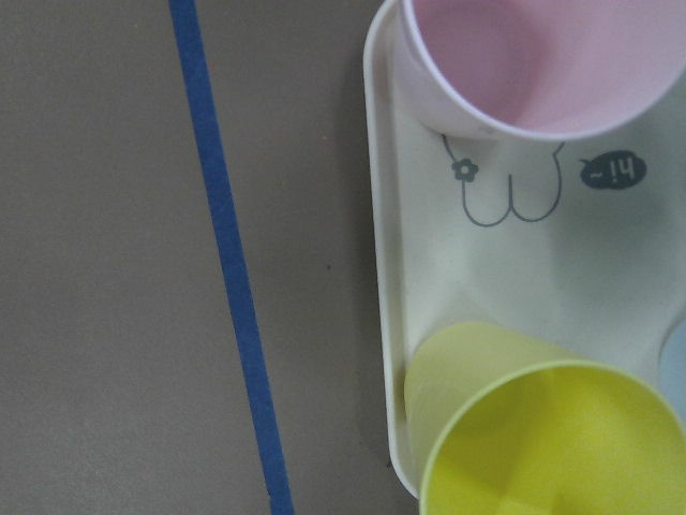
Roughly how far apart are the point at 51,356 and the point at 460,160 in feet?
0.615

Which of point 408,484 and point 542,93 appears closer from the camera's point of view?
point 542,93

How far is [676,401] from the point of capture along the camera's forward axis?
222 mm

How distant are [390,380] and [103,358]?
12.1 cm

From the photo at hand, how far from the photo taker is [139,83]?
0.641 feet

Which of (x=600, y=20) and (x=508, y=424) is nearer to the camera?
(x=600, y=20)

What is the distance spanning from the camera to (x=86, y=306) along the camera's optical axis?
8.08 inches

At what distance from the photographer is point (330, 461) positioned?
219 mm

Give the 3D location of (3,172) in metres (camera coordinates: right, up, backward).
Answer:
(-0.135, 0.035, -0.197)

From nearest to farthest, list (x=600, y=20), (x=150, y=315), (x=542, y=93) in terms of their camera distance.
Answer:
(x=600, y=20)
(x=542, y=93)
(x=150, y=315)

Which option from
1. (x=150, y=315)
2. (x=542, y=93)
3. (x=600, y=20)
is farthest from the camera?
(x=150, y=315)

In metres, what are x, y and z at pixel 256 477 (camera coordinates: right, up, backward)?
(-0.038, -0.095, -0.218)

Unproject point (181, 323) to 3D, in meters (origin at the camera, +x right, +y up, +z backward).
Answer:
(-0.068, -0.026, -0.208)

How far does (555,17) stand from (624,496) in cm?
16.8

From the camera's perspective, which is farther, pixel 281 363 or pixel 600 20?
pixel 281 363

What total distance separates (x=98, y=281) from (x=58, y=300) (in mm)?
18

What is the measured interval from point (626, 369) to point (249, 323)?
0.166 meters

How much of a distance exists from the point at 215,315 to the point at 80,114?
0.314 ft

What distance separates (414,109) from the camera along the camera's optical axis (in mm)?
200

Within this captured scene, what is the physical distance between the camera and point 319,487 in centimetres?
22.0

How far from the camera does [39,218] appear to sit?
0.200 m

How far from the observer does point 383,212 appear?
8.02 inches

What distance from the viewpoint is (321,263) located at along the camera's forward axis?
0.208 m
